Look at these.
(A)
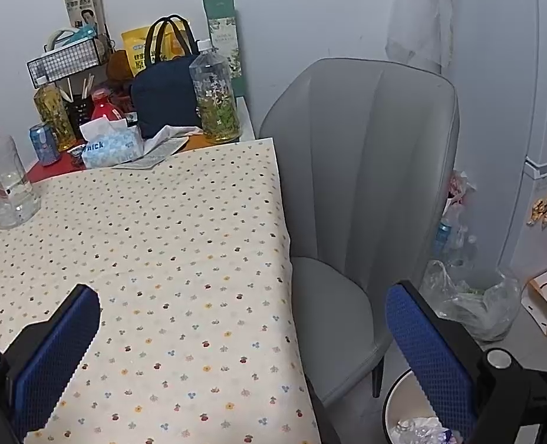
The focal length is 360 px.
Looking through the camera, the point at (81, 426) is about 28.2 cm away.
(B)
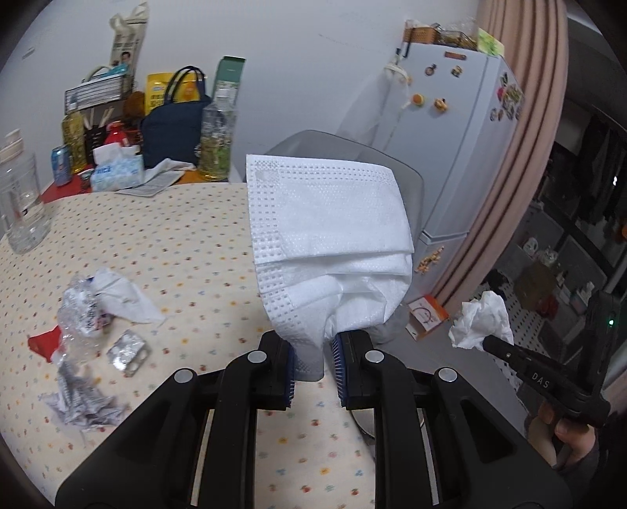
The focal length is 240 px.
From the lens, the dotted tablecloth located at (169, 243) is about 33.7 cm away.
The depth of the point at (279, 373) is 7.1 cm.
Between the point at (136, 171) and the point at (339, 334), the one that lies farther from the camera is the point at (136, 171).
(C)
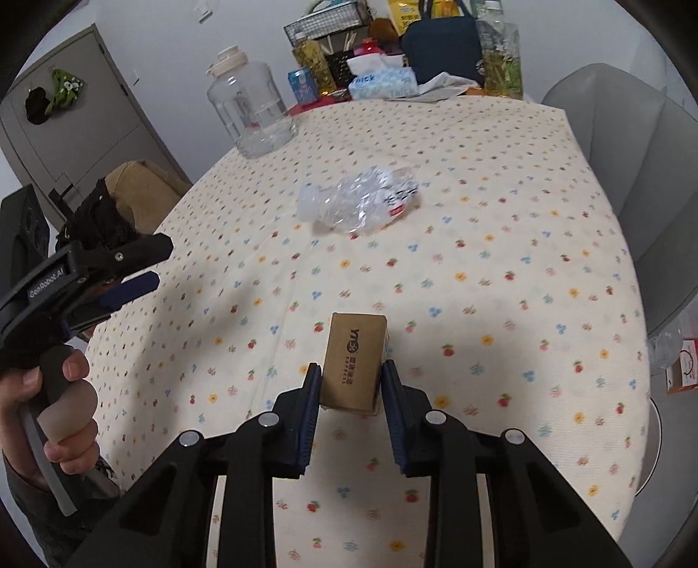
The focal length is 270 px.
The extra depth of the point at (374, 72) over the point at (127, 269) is 29.0 cm.
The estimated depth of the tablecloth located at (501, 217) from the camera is 19.5 cm.
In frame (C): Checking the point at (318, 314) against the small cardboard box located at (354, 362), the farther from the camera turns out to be the point at (318, 314).
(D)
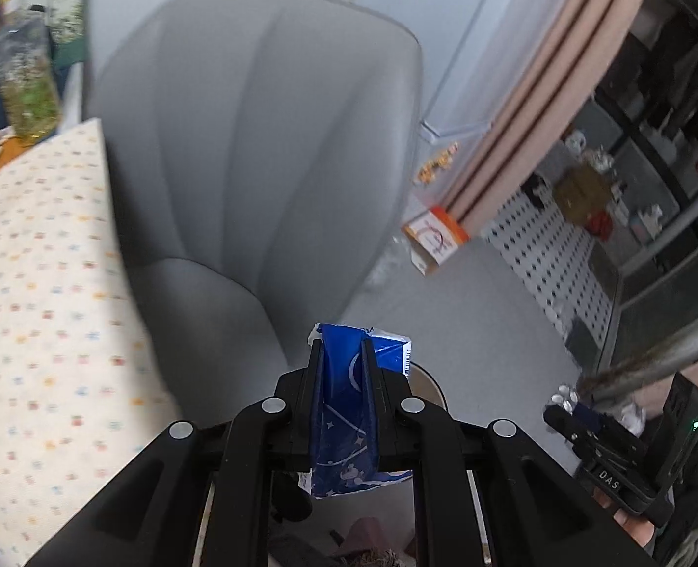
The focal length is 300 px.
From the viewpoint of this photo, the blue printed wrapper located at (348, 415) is 11.1 cm away.
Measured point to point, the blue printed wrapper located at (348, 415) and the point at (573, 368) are 165.9 cm apart.
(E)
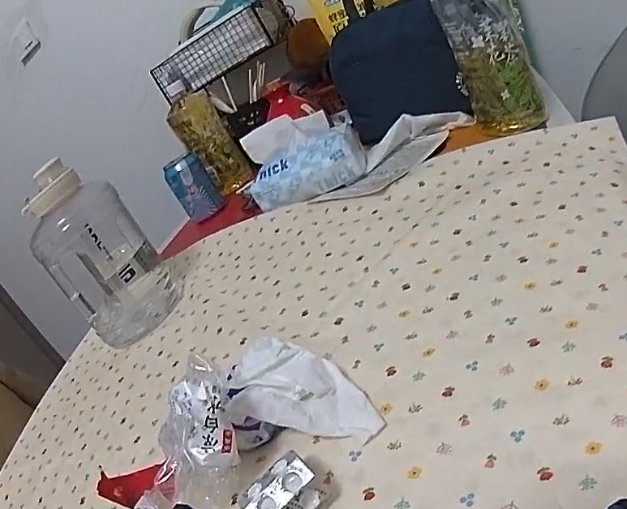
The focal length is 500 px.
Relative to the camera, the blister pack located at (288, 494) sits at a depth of 22.7 cm.
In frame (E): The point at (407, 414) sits 26.3 cm from the camera.
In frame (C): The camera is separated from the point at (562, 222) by 17.5 cm.
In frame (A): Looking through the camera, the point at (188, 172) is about 69.3 cm away.
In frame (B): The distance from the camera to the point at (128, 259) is 28.4 cm.
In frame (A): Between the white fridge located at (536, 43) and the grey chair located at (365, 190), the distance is 61.6 cm.
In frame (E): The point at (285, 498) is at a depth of 22.6 cm.
